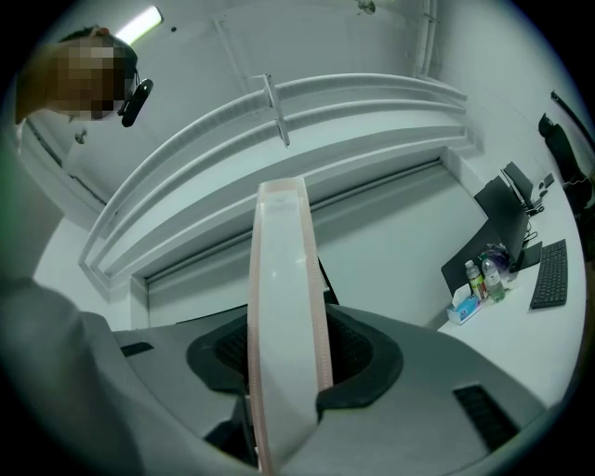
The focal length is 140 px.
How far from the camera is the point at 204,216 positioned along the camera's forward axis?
98.7cm

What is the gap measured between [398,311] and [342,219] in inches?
27.95

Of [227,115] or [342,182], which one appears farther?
[342,182]

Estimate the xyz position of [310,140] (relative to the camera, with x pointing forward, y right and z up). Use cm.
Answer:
(87.6, 10.8, 66.9)

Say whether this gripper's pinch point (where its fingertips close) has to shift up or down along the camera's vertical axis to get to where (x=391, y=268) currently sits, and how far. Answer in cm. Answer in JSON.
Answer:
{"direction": "down", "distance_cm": 15.4}

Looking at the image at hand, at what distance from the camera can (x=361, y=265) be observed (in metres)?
0.83

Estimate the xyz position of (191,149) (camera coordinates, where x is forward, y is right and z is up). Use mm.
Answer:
(641, -620, 515)

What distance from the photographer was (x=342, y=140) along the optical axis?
906 millimetres

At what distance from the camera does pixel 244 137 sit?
68.7cm

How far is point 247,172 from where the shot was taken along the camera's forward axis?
90.9 cm

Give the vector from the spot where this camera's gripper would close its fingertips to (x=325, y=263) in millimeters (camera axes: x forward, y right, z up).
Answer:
(777, 202, -126)

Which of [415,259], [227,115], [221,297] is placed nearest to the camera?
[227,115]

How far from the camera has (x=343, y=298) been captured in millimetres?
777

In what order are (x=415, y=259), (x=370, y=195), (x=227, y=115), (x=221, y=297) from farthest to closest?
(x=370, y=195) → (x=221, y=297) → (x=415, y=259) → (x=227, y=115)

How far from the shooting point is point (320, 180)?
90.2 cm

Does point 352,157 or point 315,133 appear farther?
point 352,157

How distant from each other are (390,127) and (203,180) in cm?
156.3

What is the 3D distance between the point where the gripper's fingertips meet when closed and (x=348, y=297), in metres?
0.81

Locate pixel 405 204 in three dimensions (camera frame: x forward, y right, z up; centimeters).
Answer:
(93.7, 87.6, 24.6)

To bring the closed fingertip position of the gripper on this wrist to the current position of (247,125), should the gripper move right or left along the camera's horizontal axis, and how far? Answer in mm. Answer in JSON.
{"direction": "left", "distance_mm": 268}

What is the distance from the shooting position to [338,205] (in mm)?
1037

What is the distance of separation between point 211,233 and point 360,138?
53.39 inches

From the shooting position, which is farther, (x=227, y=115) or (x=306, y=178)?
(x=306, y=178)

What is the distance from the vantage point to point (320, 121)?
72.5 cm

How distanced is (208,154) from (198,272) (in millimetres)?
913

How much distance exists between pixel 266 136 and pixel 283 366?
94.8 centimetres

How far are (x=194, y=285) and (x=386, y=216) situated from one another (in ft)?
5.28
